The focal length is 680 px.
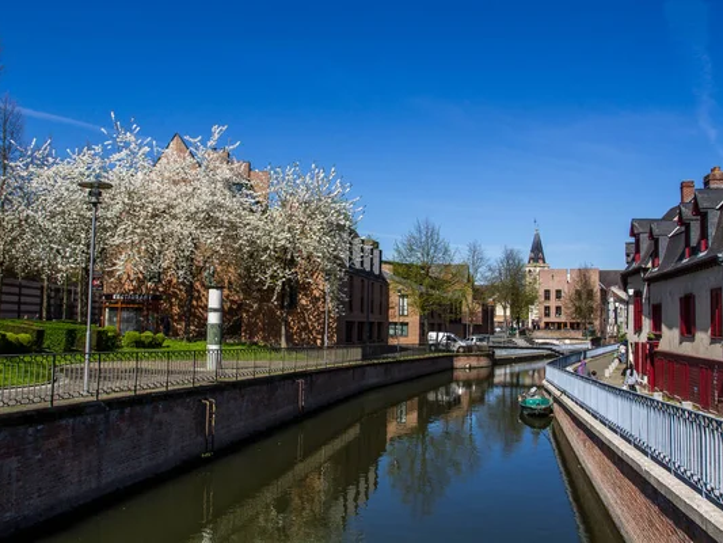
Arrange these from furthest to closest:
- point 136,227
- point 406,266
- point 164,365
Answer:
point 406,266, point 136,227, point 164,365

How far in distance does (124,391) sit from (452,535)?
27.8ft

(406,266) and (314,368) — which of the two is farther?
(406,266)

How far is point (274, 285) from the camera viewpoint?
4168 centimetres

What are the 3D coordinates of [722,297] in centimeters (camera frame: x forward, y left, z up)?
(1909, -996, -73)

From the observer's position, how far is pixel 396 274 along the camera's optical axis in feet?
233

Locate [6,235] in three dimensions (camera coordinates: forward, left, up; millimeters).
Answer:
(37811, 19868, 2009)

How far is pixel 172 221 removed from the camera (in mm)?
37695

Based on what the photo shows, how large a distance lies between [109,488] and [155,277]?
27292 millimetres

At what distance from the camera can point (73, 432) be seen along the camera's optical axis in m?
13.7

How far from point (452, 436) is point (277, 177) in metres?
21.7

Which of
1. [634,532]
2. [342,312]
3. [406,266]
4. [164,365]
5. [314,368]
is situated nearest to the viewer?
[634,532]

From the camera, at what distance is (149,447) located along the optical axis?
16831 mm

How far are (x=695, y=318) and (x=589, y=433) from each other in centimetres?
678

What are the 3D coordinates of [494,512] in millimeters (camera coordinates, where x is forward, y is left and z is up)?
(16712, -3233, -5861)

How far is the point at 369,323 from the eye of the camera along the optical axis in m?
57.2

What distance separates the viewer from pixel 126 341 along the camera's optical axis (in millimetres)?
31870

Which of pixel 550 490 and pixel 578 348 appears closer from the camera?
pixel 550 490

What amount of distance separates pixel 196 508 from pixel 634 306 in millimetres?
26602

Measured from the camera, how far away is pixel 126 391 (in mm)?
16773

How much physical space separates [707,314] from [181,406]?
51.6 ft

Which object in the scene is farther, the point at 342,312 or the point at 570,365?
the point at 342,312

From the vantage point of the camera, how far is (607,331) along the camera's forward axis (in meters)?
79.7
